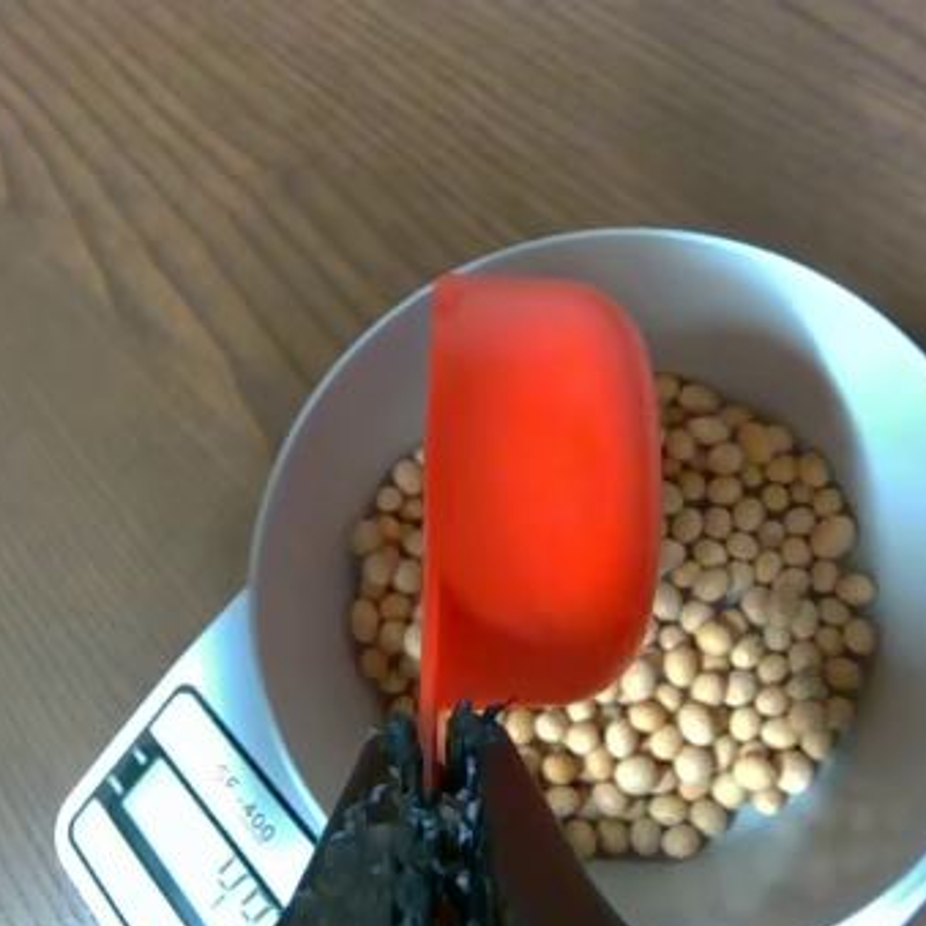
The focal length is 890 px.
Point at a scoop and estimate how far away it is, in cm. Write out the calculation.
Location: (544, 487)
Endpoints: (537, 703), (548, 280)
Span in the image = √((548 - 537)² + (703 - 280)²) = 423 px
True span ≈ 5.5 cm
Depth = focal length × true span / span in the image = 890 × 5.5 / 423 = 11.6 cm
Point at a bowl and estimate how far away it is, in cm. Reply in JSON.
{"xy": [752, 326], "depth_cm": 15.6}
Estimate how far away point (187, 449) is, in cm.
27.3
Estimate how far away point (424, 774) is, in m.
0.087
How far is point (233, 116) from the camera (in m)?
0.307
